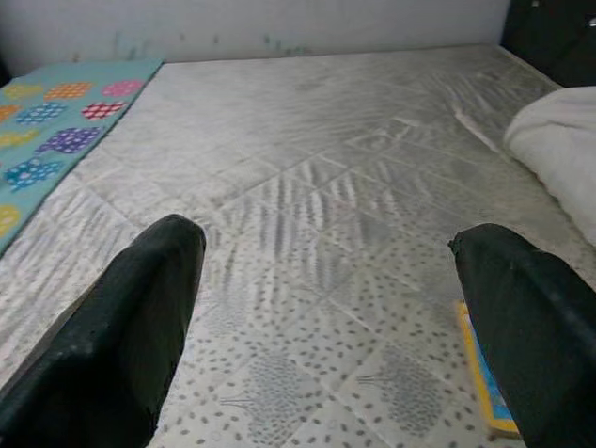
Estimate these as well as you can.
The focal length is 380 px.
What's the depth of the spot at pixel column 374, row 389 in this frame? (in inches) Round it. Return JSON.
Answer: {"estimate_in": 17}
Check whether the distance from the camera to the spot at pixel column 304, row 408 is below 7 inches. Return JSON.
Answer: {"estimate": false}
How far away does the spot at pixel column 238, row 281 sit from the point where this was shot? (in inches) Round it. Return JSON.
Answer: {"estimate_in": 23}
closer one? the spot at pixel column 433, row 180 / the spot at pixel column 61, row 322
Return JSON.
Answer: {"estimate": "spot at pixel column 61, row 322"}
How much distance separates the camera from the spot at pixel column 421, row 152? (in inches) Round it. Return JSON.
Answer: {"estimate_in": 33}
Tell me how far into the scene the spot at pixel column 157, row 157 sits, measured from the camera. (in inches) Round it. Return JSON.
Answer: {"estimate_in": 35}
what is distance between the spot at pixel column 304, row 408 and the spot at pixel column 433, row 180
(in inches) Round it. Return JSON.
Answer: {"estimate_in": 20}
